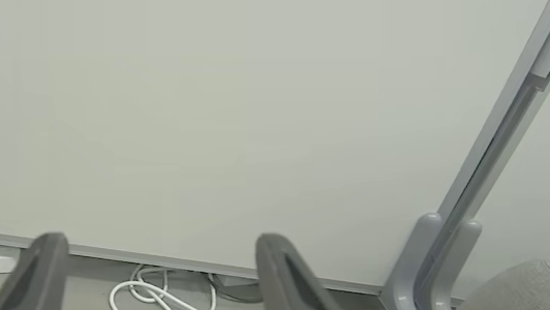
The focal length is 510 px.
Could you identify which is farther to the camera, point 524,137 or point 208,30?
point 524,137

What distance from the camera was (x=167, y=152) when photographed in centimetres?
74.5

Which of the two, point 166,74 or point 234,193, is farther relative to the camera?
point 234,193

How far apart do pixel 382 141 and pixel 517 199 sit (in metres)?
0.28

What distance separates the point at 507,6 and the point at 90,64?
0.57 meters

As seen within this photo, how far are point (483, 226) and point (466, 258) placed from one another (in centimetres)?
6.3

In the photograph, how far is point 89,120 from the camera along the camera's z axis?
697mm

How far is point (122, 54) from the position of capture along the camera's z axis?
2.211 feet

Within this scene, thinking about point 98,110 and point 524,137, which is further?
point 524,137

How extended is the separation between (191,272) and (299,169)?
0.30m

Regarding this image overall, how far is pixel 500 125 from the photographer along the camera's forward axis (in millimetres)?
858

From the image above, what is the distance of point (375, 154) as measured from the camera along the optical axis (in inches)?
32.62

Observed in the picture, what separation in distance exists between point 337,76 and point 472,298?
0.34 m

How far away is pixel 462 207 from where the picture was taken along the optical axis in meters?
0.91

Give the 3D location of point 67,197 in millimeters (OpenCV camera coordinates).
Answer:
(-317, 64, 738)

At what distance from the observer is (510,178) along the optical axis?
900 mm

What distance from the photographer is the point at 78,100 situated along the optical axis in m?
0.68

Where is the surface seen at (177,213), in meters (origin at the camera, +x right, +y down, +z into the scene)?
(-0.154, 0.093, 0.793)

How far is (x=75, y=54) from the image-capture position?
2.160 ft

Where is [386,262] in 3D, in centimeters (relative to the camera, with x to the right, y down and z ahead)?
(19.5, 19.3, 93.0)

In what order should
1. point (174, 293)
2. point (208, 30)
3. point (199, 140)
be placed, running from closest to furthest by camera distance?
point (208, 30), point (199, 140), point (174, 293)

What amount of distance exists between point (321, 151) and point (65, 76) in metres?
0.39

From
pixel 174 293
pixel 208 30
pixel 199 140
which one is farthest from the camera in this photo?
pixel 174 293
